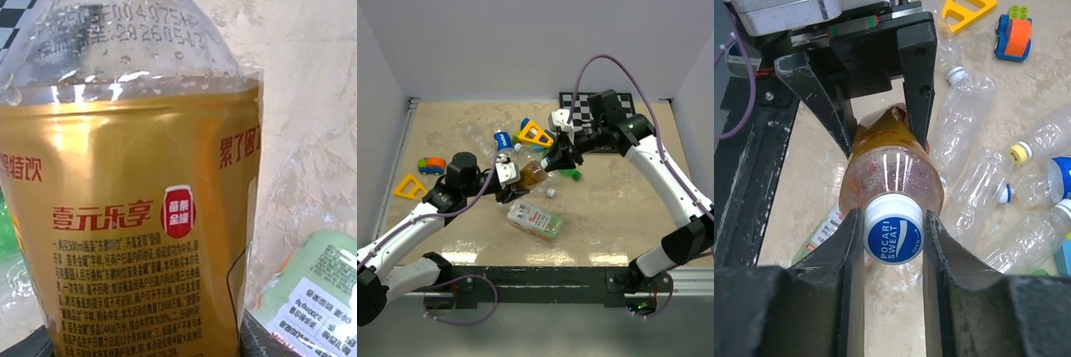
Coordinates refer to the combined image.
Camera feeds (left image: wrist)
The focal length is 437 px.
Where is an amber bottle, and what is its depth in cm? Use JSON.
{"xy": [141, 229], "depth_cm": 7.9}
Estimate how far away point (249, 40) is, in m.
0.48
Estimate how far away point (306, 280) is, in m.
0.27
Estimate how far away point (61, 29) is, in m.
0.08
